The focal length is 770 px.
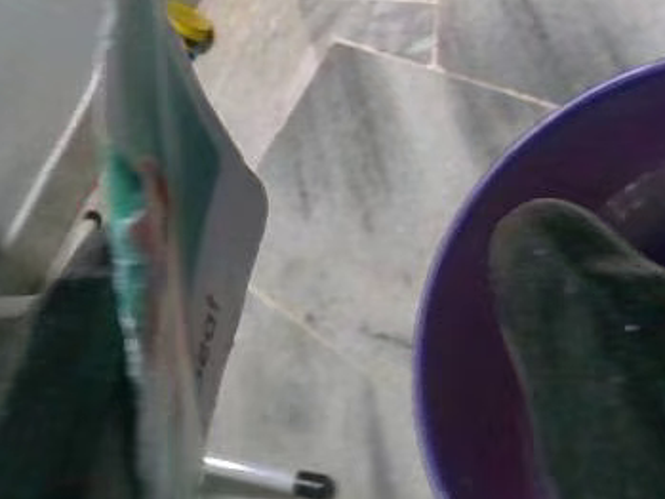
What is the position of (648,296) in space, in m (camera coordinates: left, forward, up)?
(-0.030, 0.074, -0.004)

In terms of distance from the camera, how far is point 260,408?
880mm

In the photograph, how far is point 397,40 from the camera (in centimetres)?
89.2

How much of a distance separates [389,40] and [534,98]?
8.12 inches

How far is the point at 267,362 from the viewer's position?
890 mm

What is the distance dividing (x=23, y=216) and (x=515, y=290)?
117.8 cm

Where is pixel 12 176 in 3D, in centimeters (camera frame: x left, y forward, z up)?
(47.8, 111.8, 11.0)

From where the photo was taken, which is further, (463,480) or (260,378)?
(260,378)

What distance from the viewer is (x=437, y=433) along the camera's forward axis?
0.381 m

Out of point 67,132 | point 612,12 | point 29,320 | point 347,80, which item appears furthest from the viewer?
point 67,132

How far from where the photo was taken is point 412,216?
32.41 inches

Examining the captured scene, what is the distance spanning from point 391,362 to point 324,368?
8.1 centimetres

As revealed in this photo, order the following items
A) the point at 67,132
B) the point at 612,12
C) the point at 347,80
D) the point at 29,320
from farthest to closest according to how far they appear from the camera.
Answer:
1. the point at 67,132
2. the point at 347,80
3. the point at 612,12
4. the point at 29,320

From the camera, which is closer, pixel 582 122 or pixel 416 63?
pixel 582 122

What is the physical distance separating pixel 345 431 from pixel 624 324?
2.500ft

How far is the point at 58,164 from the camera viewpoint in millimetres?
1150

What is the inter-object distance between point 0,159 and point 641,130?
948 millimetres

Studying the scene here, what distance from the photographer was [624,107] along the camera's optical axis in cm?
38.9

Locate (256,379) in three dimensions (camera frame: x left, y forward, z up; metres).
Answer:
(0.088, 0.894, -0.149)

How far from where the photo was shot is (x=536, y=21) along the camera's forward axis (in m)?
0.794

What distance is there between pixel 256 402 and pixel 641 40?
1.813ft

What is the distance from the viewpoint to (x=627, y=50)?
2.399 feet
